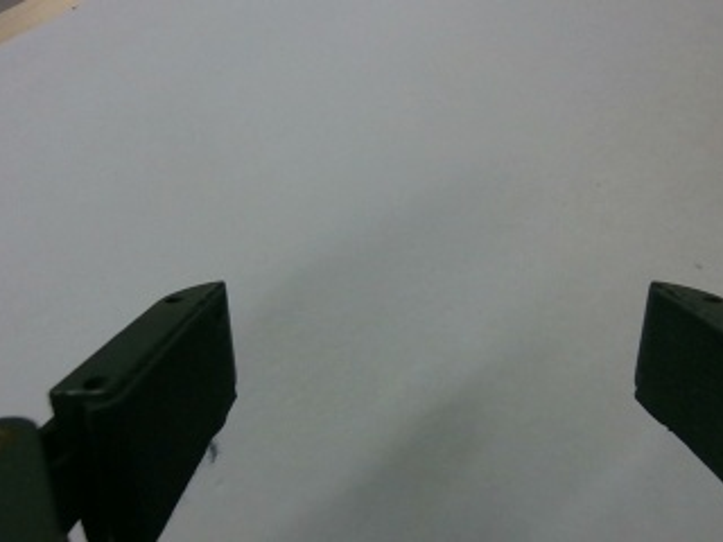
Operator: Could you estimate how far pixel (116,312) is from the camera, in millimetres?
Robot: 196
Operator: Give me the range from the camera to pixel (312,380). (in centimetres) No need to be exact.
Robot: 16
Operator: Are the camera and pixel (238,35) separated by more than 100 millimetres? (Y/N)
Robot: Y
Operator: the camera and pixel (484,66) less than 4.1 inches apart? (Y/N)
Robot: N
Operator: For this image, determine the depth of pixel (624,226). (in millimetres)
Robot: 169
